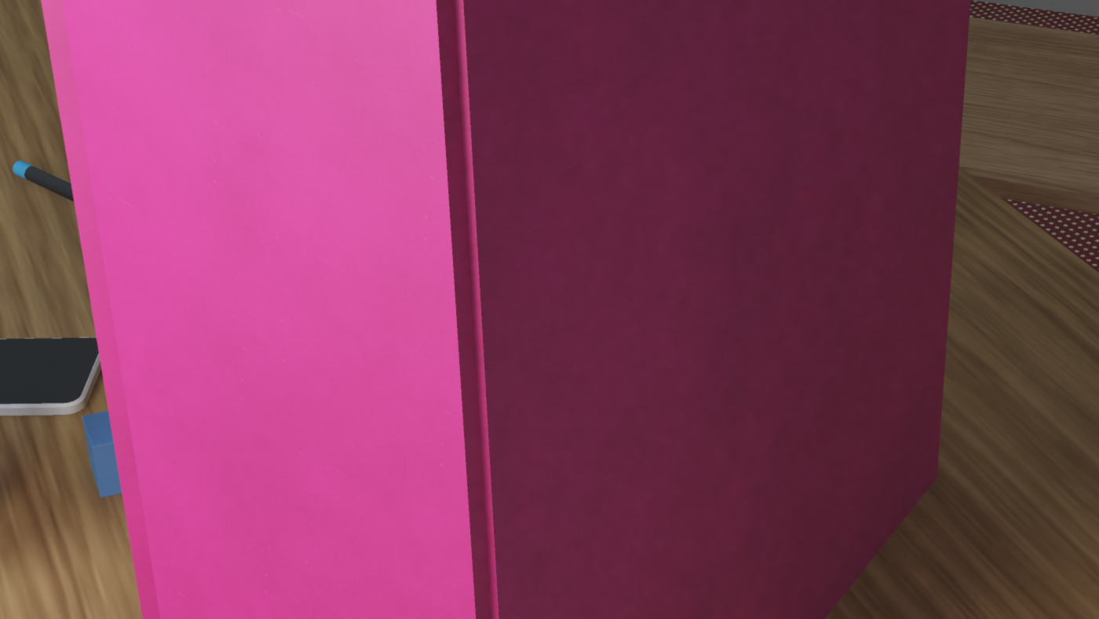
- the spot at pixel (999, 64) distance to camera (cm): 246
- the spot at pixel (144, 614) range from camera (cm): 83
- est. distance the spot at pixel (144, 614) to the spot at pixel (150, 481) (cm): 7
